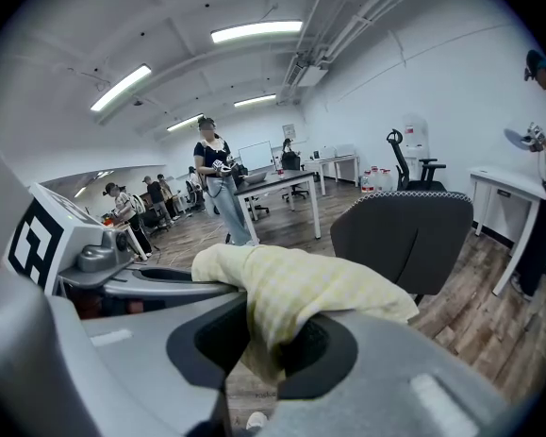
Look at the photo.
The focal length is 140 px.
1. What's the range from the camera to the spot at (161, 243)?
About 2541 millimeters.
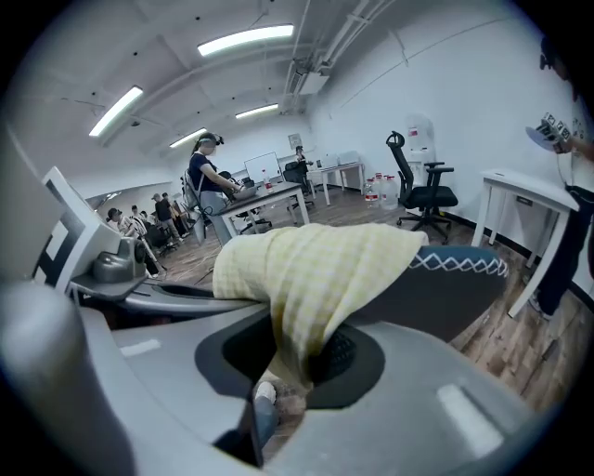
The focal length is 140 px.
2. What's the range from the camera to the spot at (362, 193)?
About 2815 millimeters.
